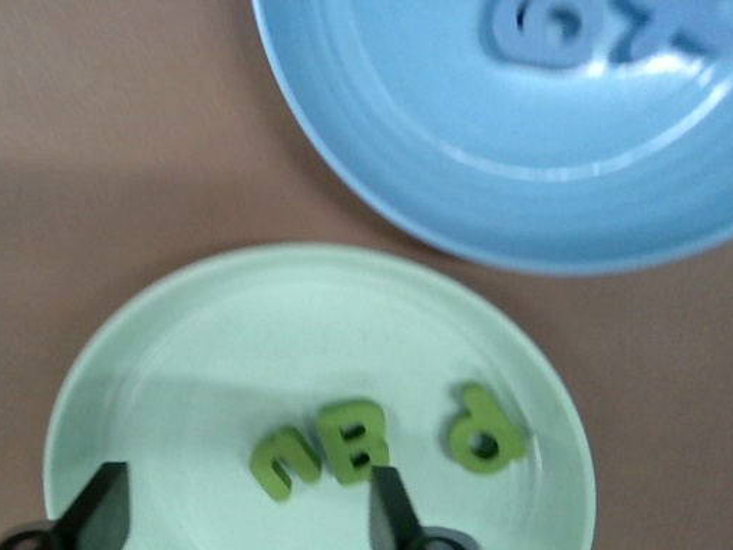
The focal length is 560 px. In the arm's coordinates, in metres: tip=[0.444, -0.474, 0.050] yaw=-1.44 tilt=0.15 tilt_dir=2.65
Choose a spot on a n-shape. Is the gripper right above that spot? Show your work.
N-shape: at (287, 464)
Spot straight below the gripper: (269, 424)
Error right in the picture ≈ 0.007 m
Error up in the picture ≈ -0.017 m
Picture right, in the arm's axes = (cos(yaw), sin(yaw)) = (cos(-1.44), sin(-1.44)) = (0.130, -0.991)
Picture up, in the arm's axes = (-sin(yaw), cos(yaw)) = (0.991, 0.130)
Move = error right × picture right + error up × picture up = 0.007 × (0.130, -0.991) + (-0.017) × (0.991, 0.130) = (-0.016, -0.009) m
New position = tip + move = (0.444, -0.474) + (-0.016, -0.009) = (0.428, -0.483) m
Distance to move = √((-0.016)² + (-0.009)²) = 0.018 m
Lined up (within 0.02 m)? 0.018 < 0.02, so yes
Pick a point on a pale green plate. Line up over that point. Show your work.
Pale green plate: at (251, 331)
Spot straight below the gripper: (269, 424)
Error right in the picture ≈ -0.005 m
Error up in the picture ≈ 0.038 m
Picture right, in the arm's axes = (cos(yaw), sin(yaw)) = (cos(-1.44), sin(-1.44)) = (0.130, -0.991)
Picture up, in the arm's axes = (-sin(yaw), cos(yaw)) = (0.991, 0.130)
Move = error right × picture right + error up × picture up = -0.005 × (0.130, -0.991) + 0.038 × (0.991, 0.130) = (0.037, 0.010) m
New position = tip + move = (0.444, -0.474) + (0.037, 0.010) = (0.481, -0.464) m
Distance to move = √(0.037² + 0.010²) = 0.038 m
Lined up before the move (within 0.02 m)? 0.038 ≥ 0.02, so no
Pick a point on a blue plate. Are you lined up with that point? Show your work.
Blue plate: at (393, 131)
Spot straight below the gripper: (269, 424)
Error right in the picture ≈ 0.044 m
Error up in the picture ≈ 0.107 m
Picture right, in the arm's axes = (cos(yaw), sin(yaw)) = (cos(-1.44), sin(-1.44)) = (0.130, -0.991)
Picture up, in the arm's axes = (-sin(yaw), cos(yaw)) = (0.991, 0.130)
Move = error right × picture right + error up × picture up = 0.044 × (0.130, -0.991) + 0.107 × (0.991, 0.130) = (0.112, -0.030) m
New position = tip + move = (0.444, -0.474) + (0.112, -0.030) = (0.556, -0.504) m
Distance to move = √(0.112² + (-0.030)²) = 0.116 m
Lined up (within 0.02 m)? 0.116 ≥ 0.02, so no
